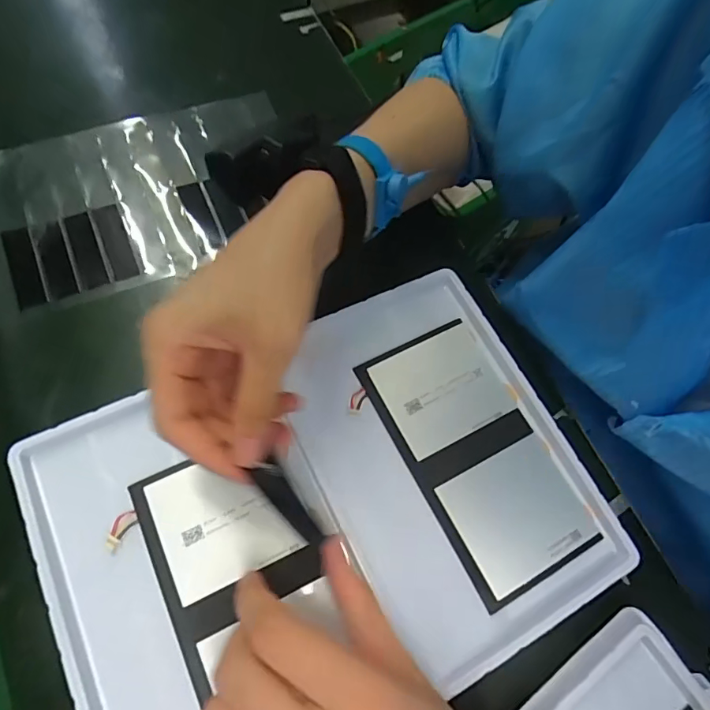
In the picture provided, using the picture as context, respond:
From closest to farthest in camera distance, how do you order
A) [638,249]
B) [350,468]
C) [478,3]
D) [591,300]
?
[638,249] → [591,300] → [350,468] → [478,3]

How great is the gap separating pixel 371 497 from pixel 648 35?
0.306 meters

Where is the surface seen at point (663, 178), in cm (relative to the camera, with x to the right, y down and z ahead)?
(14.6, -8.4, 22.6)

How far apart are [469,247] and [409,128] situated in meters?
0.118

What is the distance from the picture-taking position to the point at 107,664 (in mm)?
254

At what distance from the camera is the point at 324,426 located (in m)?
0.335

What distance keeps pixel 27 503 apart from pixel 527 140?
37.4cm

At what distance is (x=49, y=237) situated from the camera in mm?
358

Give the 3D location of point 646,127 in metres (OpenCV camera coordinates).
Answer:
(0.157, -0.122, 0.255)

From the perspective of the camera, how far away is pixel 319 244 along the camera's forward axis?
0.247 metres

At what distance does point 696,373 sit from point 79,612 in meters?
0.343

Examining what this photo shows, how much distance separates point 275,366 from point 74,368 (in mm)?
196

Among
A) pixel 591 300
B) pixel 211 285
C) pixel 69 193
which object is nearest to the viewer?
pixel 211 285

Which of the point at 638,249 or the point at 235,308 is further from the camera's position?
the point at 638,249

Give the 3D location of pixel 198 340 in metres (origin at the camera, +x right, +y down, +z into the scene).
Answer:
(-0.073, -0.007, 0.223)

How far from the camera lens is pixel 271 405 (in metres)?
0.229

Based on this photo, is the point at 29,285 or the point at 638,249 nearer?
the point at 638,249

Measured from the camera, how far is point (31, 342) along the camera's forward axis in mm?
332

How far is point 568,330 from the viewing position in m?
0.310

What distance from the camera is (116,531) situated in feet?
0.903

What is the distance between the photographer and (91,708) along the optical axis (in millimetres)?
242

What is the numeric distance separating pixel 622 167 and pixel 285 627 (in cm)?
29.4

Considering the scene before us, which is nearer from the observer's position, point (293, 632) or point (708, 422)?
point (293, 632)
